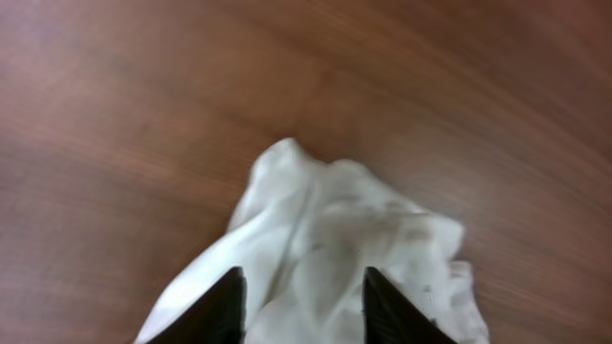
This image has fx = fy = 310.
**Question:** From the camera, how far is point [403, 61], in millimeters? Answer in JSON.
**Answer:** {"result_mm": 202}

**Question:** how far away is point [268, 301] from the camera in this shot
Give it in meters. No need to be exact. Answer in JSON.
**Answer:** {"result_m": 0.19}

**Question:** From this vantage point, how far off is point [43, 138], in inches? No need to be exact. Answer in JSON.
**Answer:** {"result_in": 6}

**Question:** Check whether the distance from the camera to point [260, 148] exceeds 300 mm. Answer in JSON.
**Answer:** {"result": false}

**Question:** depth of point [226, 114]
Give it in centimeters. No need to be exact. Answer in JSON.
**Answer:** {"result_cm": 17}

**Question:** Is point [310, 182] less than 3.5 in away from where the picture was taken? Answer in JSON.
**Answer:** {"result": false}

